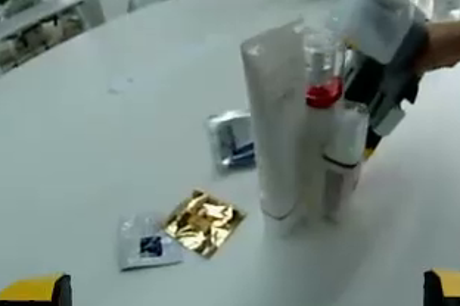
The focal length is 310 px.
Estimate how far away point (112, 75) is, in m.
0.61
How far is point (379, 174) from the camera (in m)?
0.32
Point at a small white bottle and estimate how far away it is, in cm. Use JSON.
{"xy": [344, 153], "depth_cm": 22.1}
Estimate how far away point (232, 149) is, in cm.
37.7
